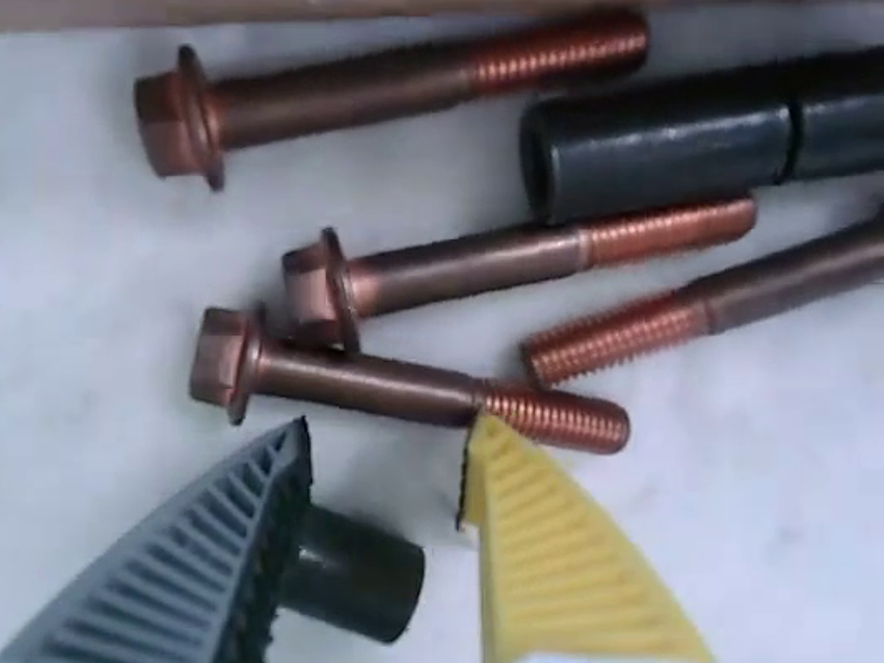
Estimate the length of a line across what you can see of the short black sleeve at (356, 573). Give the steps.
Real span ≈ 1.9 cm
Edge pixels: (338, 628), (373, 524)
Span in the image = √((373 - 338)² + (628 - 524)²) = 110 px
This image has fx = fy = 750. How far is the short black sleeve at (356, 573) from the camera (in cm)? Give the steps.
Depth = focal length × real span / span in the image = 750 × 1.9 / 110 = 13.0 cm
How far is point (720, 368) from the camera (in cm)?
14.2
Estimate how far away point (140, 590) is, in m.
0.090
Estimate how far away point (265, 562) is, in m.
0.100
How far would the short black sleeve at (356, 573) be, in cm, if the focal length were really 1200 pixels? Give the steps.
Depth = focal length × real span / span in the image = 1200 × 1.9 / 110 = 20.7 cm
